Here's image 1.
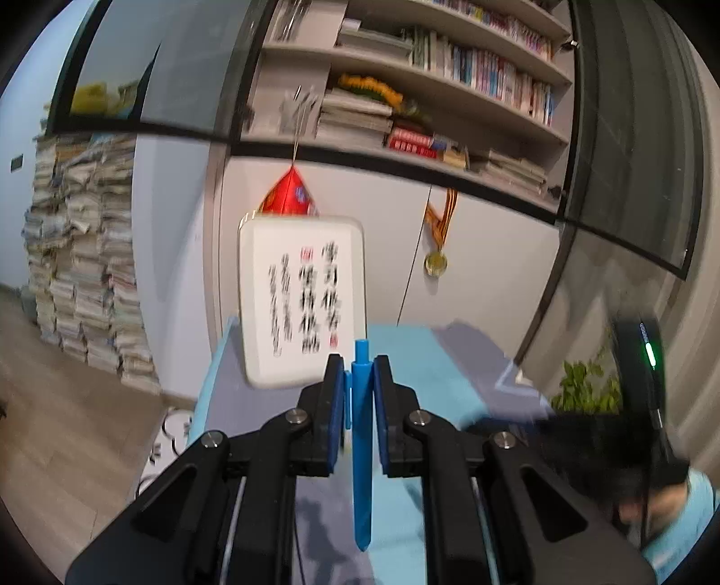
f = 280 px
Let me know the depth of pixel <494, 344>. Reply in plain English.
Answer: The depth of pixel <494, 344> is 59.5 centimetres.
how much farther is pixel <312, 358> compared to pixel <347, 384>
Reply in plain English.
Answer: Measured from the camera, pixel <312, 358> sits behind pixel <347, 384> by 27.5 centimetres.
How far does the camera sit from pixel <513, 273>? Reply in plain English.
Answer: Pixel <513, 273> lies at roughly 79.6 centimetres from the camera.
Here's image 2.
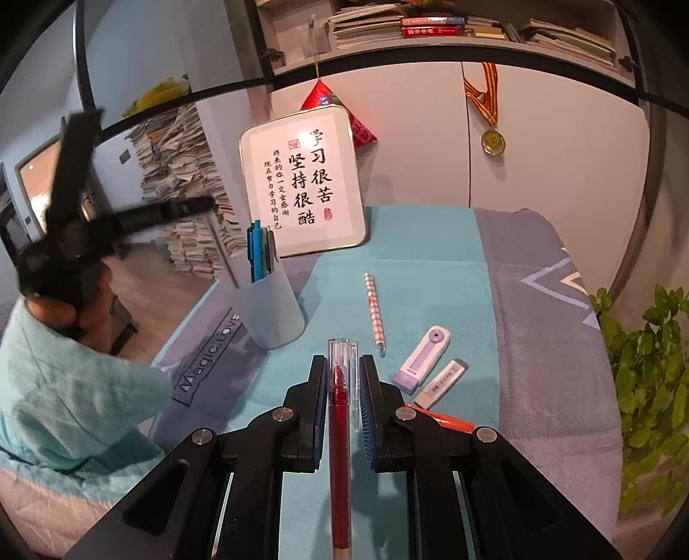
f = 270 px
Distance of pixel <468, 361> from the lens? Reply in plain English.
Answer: The distance from the camera to pixel <468, 361> is 23.6 centimetres.
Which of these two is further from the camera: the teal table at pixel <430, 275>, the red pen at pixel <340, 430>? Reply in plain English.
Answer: Between the teal table at pixel <430, 275> and the red pen at pixel <340, 430>, the more distant from the lens is the teal table.
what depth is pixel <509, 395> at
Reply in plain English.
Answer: From where the picture was taken, pixel <509, 395> is about 19.6 centimetres away.
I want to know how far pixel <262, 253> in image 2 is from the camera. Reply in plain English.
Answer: The z-distance from the camera to pixel <262, 253> in image 2 is 27.1 centimetres.
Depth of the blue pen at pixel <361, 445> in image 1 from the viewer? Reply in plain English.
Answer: Seen from the camera, the blue pen at pixel <361, 445> in image 1 lies at a depth of 11.3 centimetres.
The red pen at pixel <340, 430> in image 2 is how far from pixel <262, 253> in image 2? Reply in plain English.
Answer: In the real scene, pixel <262, 253> in image 2 and the red pen at pixel <340, 430> in image 2 are separated by 21.4 centimetres, point to point.
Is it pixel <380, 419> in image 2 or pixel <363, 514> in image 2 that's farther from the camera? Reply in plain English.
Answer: In terms of distance to the camera, between pixel <380, 419> in image 2 and pixel <363, 514> in image 2 the larger belongs to pixel <363, 514> in image 2.
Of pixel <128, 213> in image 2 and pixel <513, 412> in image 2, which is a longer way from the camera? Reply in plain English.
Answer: Looking at pixel <128, 213> in image 2 and pixel <513, 412> in image 2, the one further back is pixel <513, 412> in image 2.
